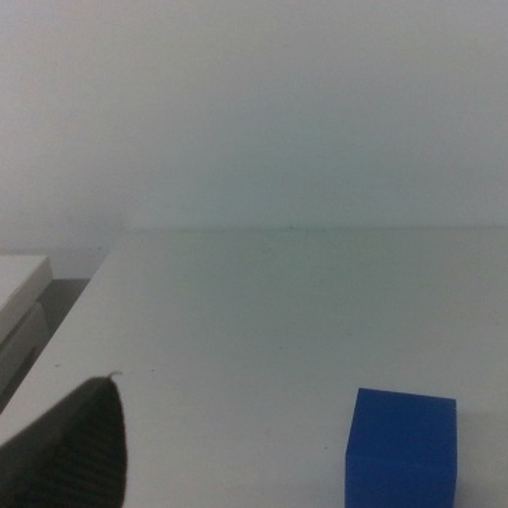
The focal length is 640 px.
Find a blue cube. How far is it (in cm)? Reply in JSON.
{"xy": [402, 439], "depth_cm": 29.8}
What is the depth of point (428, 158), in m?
0.60
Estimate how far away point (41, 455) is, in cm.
8.8
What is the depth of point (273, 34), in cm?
55.7
